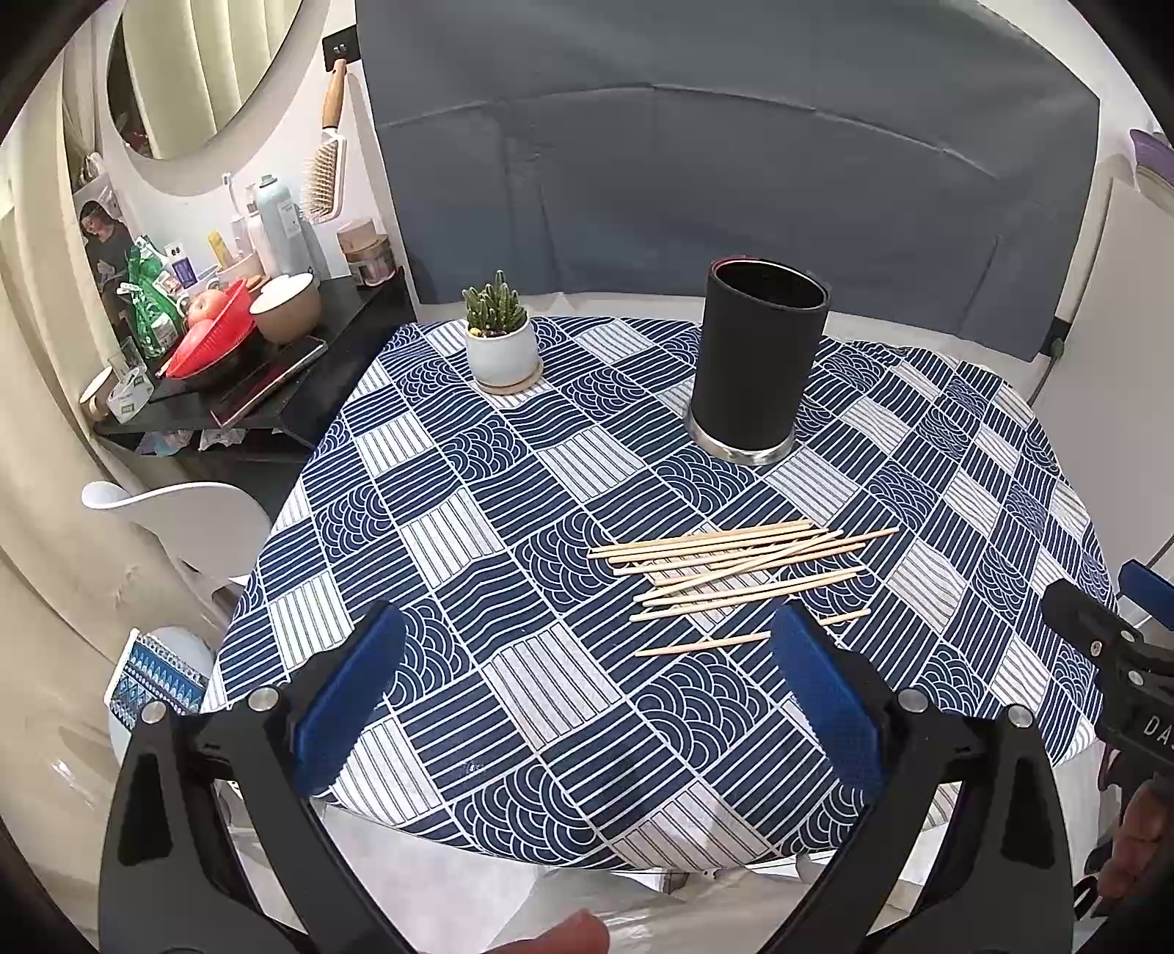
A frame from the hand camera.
Determine the physical width of the small potted succulent.
6.9 centimeters

Which one is less deep in the scene, the black cylindrical holder or the red plastic basket?
the black cylindrical holder

How distant is the small potted succulent seen at [499, 343] from the red plastic basket seen at [234, 323]?
37.9 centimeters

Tell me the distance from the viewpoint to the small potted succulent.
44.0 centimeters

